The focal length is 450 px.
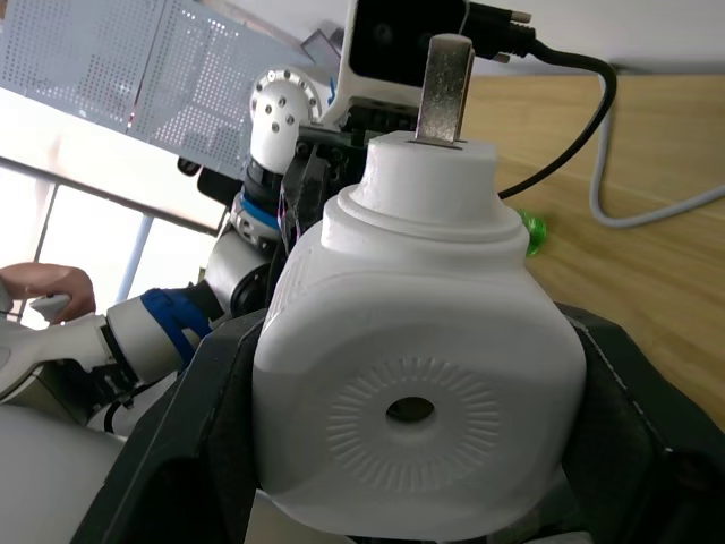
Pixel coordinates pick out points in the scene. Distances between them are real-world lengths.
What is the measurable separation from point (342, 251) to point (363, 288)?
0.040 ft

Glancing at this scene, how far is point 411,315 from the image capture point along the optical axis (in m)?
0.067

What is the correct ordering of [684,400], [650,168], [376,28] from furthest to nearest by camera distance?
[650,168] → [376,28] → [684,400]

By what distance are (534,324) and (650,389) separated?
0.019 m

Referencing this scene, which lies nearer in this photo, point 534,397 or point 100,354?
point 534,397

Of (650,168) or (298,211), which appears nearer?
(298,211)

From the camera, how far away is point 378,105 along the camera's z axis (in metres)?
0.196

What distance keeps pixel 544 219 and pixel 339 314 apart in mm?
434

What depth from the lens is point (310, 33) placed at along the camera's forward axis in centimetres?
104.1

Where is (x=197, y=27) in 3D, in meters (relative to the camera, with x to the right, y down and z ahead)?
(-0.434, -0.648, 1.151)

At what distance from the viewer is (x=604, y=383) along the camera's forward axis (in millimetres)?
70

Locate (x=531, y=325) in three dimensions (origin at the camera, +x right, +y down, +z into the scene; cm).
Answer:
(2.6, 0.8, 6.8)

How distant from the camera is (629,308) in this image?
1.115 ft

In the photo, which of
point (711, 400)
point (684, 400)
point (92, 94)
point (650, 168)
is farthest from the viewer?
point (92, 94)

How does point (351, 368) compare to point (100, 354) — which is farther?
point (100, 354)

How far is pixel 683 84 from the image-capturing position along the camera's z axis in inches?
14.08

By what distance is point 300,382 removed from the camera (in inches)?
2.79

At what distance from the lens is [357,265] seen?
7.2 cm

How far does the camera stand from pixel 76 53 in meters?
1.085

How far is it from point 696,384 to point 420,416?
0.967ft

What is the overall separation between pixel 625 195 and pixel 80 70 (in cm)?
127.1

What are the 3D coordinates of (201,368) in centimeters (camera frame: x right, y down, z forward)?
(-2.6, 1.6, 7.2)

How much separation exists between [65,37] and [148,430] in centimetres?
136.1
